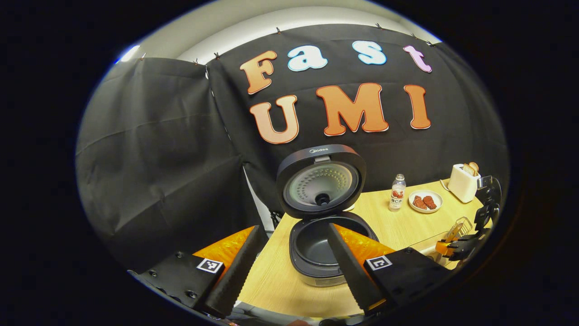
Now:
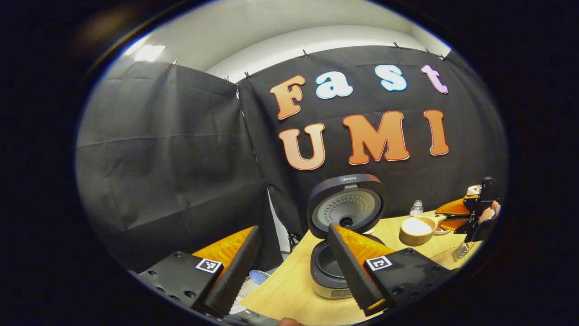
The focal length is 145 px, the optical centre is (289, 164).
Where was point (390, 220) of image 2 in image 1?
[371, 195]
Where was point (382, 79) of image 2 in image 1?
[359, 53]
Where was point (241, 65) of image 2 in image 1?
[211, 49]
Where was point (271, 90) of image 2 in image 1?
[241, 67]
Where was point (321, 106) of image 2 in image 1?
[293, 78]
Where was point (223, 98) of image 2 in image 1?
[191, 80]
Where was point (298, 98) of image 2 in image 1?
[269, 71]
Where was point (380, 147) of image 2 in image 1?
[357, 118]
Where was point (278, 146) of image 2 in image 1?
[250, 121]
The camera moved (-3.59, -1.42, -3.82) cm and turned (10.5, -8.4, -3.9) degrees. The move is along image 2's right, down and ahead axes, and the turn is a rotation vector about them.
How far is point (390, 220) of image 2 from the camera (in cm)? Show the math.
In image 1: (371, 195)
Lens distortion: too large to triangulate
Depth by eye ≈ 65.8 cm
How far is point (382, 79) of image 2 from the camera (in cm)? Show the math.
In image 1: (359, 53)
Lens distortion: too large to triangulate
Depth by eye ≈ 60.1 cm
